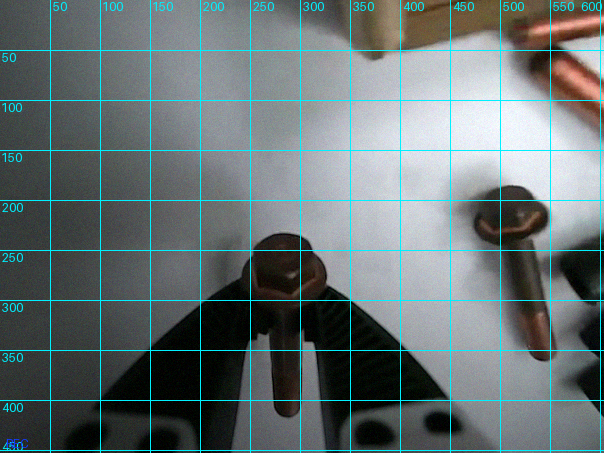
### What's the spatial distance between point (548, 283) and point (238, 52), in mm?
Around 132 mm.

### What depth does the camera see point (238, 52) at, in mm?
Around 118 mm.

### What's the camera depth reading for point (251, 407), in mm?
Around 183 mm.

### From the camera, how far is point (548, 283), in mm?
Around 155 mm.

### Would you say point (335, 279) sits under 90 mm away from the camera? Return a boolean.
False

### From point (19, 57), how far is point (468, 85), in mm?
Around 127 mm.

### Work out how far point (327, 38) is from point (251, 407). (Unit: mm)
Around 147 mm.

